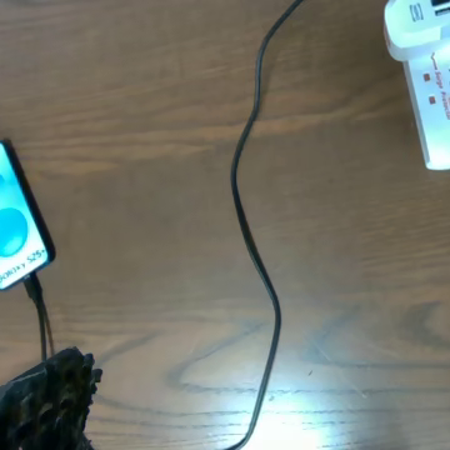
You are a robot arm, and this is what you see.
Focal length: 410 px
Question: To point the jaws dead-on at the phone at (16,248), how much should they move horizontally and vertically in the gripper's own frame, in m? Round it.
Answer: The sideways and vertical offset from the gripper's axis to the phone at (16,248) is 0.28 m to the left and 0.13 m down.

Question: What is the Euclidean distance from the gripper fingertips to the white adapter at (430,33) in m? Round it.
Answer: The fingertips are 0.33 m from the white adapter at (430,33).

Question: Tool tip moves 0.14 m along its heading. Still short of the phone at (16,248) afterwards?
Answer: yes

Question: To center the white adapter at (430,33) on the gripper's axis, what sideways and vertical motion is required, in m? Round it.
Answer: In the end effector's frame, pointing the fingers straight at the white adapter at (430,33) calls for a shift of 0.12 m to the right and 0.08 m up.

